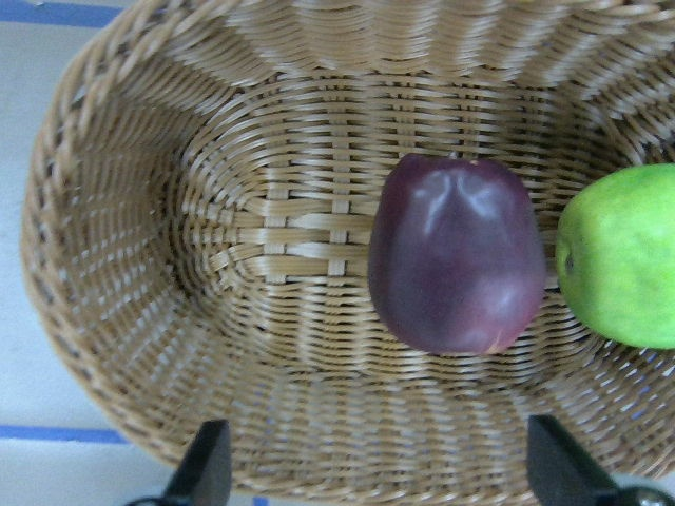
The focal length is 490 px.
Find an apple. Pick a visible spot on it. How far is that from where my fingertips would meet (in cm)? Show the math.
Where the fingertips would meet: at (375, 429), depth ≈ 16.0 cm
Apple: at (615, 242), depth ≈ 19.9 cm
Ahead = object depth − fingertip depth = 19.9 − 16.0 = 3.9 cm
Right of the fingertips ≈ 10.0 cm
Down from the fingertips ≈ -6.2 cm
Straight-line distance = √(ahead² + right² + down²) = √(3.9² + 10.0² + (-6.2)²) = 12.4 cm
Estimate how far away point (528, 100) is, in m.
0.24
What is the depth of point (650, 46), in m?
0.19
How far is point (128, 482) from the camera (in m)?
0.31
